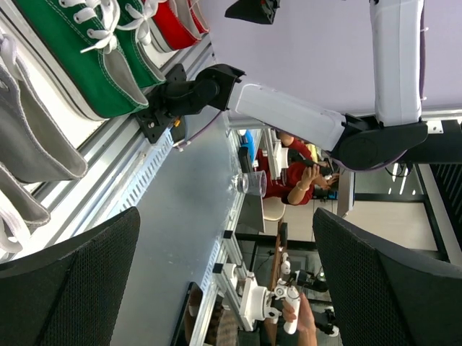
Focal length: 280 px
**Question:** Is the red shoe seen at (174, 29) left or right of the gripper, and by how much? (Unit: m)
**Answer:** 0.093 m left

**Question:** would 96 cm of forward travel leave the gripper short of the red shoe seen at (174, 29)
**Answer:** No

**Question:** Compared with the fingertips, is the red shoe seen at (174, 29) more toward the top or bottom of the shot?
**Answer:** Top

